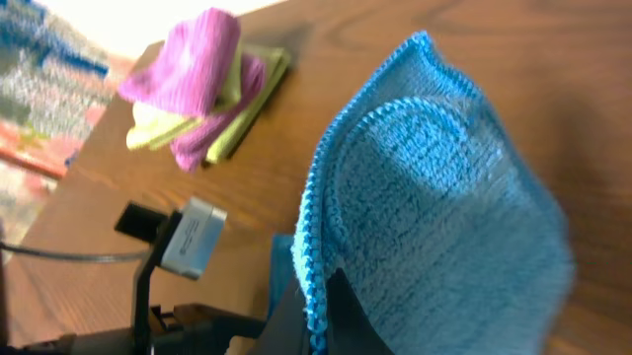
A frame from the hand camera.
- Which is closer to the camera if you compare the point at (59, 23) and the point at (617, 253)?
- the point at (617, 253)
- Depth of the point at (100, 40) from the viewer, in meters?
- about 0.867 m
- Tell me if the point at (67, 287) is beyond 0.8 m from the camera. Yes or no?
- no
